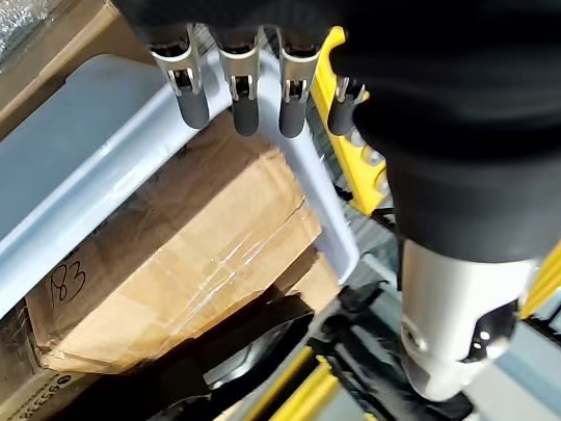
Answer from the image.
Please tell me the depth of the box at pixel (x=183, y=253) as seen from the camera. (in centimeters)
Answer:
Around 22.5 cm.
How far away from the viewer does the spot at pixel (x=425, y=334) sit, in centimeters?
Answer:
Around 10.6 cm.
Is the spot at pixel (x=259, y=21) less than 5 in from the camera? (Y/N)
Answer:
Y.
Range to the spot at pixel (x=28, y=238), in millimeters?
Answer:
Around 180 mm.
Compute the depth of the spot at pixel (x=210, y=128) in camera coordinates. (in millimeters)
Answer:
Around 236 mm.
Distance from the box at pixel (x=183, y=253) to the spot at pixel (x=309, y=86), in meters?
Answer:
Around 0.151 m.
